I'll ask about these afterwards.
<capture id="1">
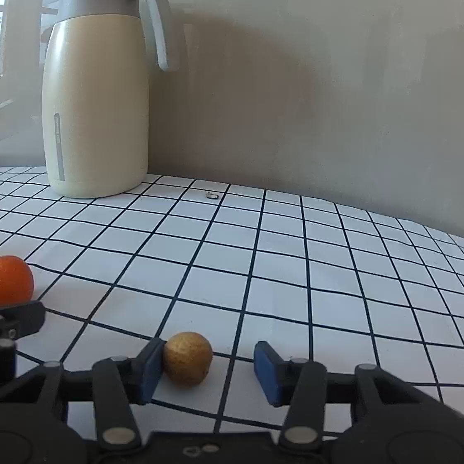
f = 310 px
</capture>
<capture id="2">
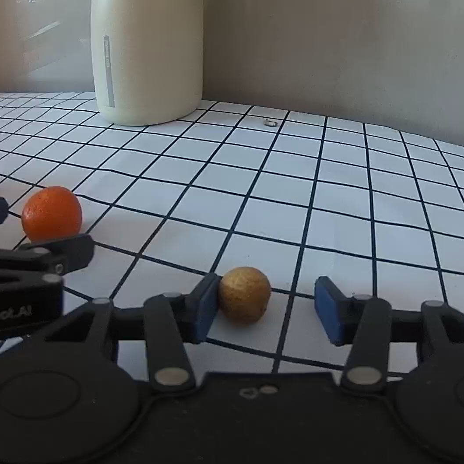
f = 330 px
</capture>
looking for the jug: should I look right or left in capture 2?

left

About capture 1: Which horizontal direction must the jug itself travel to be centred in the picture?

right

